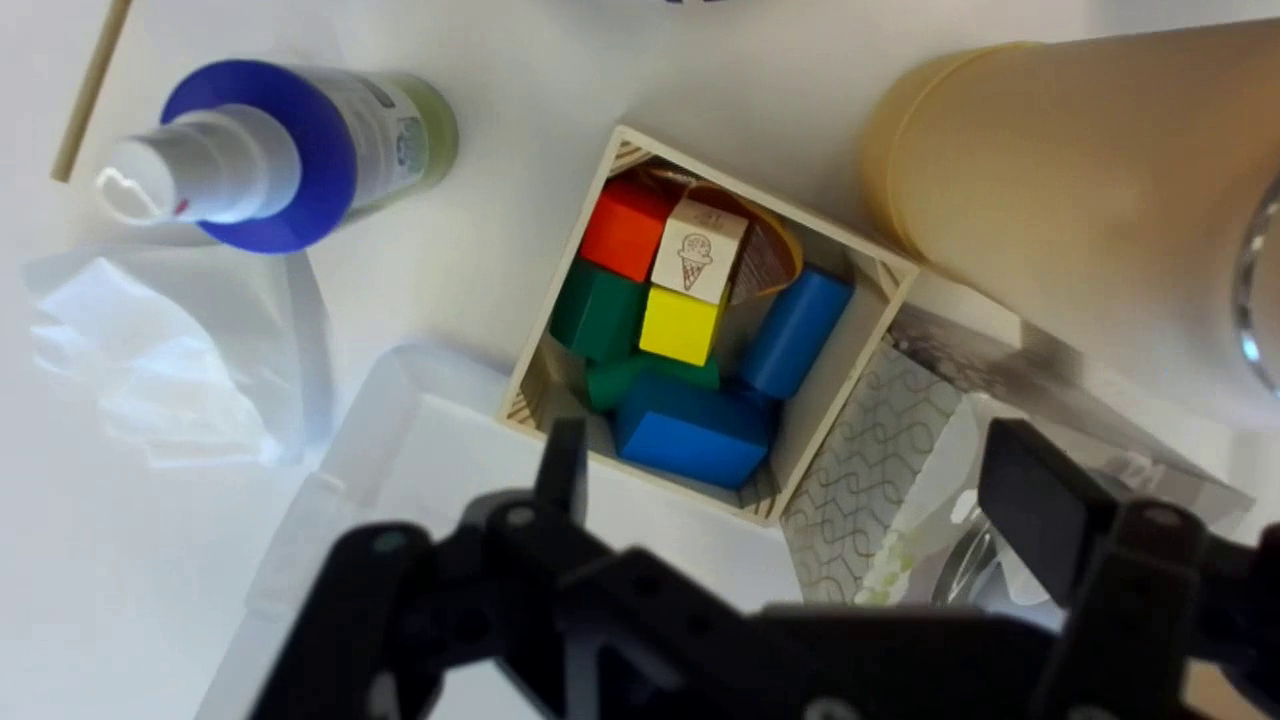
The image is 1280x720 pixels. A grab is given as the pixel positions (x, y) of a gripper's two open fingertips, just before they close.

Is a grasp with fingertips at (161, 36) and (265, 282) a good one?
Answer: Yes

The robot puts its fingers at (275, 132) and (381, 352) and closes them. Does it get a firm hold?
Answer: No

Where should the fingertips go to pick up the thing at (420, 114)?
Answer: [[190, 283], [273, 42]]

